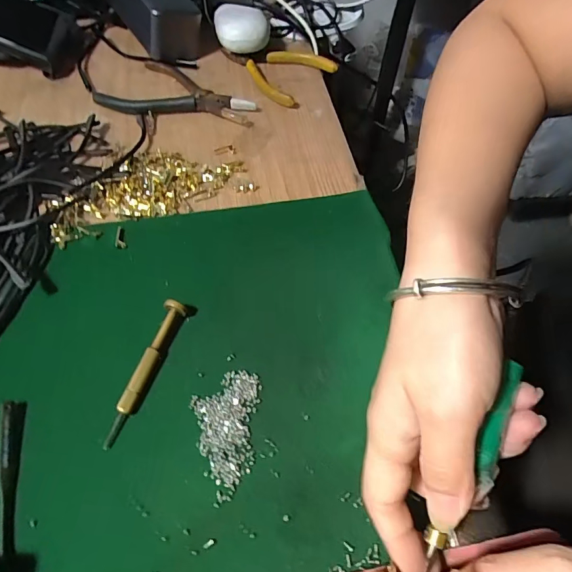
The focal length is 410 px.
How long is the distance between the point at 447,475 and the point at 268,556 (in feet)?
0.354

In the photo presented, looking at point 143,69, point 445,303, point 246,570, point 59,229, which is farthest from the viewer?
point 143,69

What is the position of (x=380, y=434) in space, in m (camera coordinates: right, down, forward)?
(0.041, 0.065, 0.177)

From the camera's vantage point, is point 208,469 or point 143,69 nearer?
point 208,469

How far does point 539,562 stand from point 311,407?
126 millimetres

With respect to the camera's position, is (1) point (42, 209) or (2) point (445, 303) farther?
(1) point (42, 209)

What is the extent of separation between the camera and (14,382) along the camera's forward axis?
0.839ft

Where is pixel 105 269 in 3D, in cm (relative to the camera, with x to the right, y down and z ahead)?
(-13.3, -1.2, 30.0)

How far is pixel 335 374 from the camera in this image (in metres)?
0.257

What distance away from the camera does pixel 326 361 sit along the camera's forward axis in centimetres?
26.2

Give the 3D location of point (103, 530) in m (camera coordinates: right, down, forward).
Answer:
(-0.096, 0.129, 0.215)

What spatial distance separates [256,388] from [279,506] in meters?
0.066

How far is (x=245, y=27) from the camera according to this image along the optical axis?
40.5cm

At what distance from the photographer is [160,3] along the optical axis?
391 mm

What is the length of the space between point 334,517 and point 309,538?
0.017m

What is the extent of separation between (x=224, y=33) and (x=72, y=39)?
16.9cm

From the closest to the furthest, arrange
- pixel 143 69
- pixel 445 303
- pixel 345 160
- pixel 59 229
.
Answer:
pixel 445 303 → pixel 59 229 → pixel 345 160 → pixel 143 69

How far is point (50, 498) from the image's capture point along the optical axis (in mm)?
223

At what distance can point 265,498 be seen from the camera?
0.222m

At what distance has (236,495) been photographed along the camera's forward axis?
0.732 feet

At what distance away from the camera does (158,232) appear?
317 mm

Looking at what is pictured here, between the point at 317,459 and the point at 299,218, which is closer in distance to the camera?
the point at 317,459

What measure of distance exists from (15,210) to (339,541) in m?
0.329
